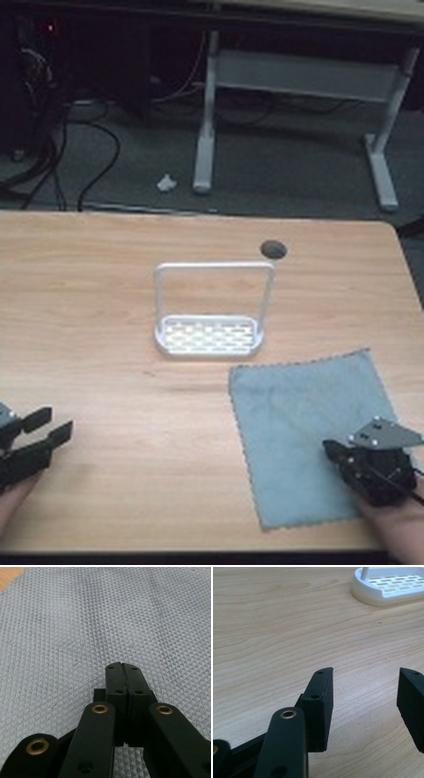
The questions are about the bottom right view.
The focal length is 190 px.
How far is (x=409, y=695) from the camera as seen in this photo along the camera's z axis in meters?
0.084

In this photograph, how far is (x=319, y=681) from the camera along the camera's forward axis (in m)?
0.089

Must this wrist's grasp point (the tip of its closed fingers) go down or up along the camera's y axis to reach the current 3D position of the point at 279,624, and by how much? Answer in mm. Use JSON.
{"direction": "up", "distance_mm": 60}

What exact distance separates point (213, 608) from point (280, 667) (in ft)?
0.373

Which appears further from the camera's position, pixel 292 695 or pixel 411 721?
pixel 292 695

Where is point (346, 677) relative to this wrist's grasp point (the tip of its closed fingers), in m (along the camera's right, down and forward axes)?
(0.000, -0.003, 0.068)

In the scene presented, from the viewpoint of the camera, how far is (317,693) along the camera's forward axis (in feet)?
0.258

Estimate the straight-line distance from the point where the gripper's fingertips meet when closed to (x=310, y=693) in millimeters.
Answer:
43

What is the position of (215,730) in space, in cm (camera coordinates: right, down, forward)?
(-7.0, 4.0, 14.2)

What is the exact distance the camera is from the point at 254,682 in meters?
0.168

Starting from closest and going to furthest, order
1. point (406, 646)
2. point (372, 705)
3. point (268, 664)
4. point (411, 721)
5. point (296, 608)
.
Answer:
point (411, 721)
point (372, 705)
point (268, 664)
point (406, 646)
point (296, 608)

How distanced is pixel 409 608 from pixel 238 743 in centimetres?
27.1

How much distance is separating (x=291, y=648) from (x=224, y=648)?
2.37 inches

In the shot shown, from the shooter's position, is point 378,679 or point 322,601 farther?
point 322,601

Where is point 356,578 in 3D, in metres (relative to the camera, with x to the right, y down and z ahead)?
(0.052, -0.128, 0.253)

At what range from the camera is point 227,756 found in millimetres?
59

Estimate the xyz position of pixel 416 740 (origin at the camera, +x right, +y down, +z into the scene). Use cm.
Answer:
(4.2, 2.9, 7.7)

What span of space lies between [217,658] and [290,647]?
63 millimetres

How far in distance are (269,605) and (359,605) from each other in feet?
0.383

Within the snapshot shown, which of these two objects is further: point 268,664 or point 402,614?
point 402,614

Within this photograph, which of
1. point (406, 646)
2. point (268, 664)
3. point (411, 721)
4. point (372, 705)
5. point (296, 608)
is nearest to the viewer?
point (411, 721)

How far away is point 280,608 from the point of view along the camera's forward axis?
0.238 meters

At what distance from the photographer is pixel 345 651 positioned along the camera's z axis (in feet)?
0.656

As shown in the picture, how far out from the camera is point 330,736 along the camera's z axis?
0.142m

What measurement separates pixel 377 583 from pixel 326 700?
0.872 ft

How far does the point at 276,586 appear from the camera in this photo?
0.884ft

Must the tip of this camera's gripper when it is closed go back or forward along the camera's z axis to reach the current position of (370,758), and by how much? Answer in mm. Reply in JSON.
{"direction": "forward", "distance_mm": 22}
